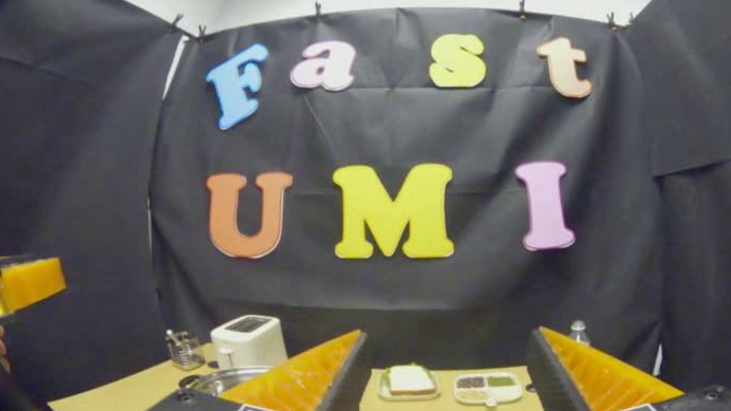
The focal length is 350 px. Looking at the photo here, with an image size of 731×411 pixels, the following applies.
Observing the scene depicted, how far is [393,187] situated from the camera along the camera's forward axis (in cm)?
104.8

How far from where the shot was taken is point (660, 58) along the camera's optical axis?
75.3cm

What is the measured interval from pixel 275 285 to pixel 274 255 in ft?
0.359

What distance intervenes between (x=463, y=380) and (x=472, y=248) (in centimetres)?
43.7

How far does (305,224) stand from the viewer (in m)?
1.073

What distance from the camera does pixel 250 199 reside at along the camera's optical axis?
1.090 meters

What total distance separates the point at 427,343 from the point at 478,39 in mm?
1224

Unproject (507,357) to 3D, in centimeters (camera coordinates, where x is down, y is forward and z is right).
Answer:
(54.7, 89.9, 41.5)

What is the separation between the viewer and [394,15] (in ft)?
3.913

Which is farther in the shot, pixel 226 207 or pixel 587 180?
pixel 226 207

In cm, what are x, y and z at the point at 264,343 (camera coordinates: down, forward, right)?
(39.8, 79.8, -28.1)

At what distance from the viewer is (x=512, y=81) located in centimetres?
103.2

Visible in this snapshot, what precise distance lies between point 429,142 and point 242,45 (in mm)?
894

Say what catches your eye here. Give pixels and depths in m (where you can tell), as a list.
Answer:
- divided dish (487, 388): 0.660 m
- glass cup (182, 349)
- sandwich (409, 381): 0.711 m

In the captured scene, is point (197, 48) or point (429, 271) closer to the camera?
point (429, 271)

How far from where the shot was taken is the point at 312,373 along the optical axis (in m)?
0.118

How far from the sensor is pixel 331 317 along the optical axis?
3.292 feet
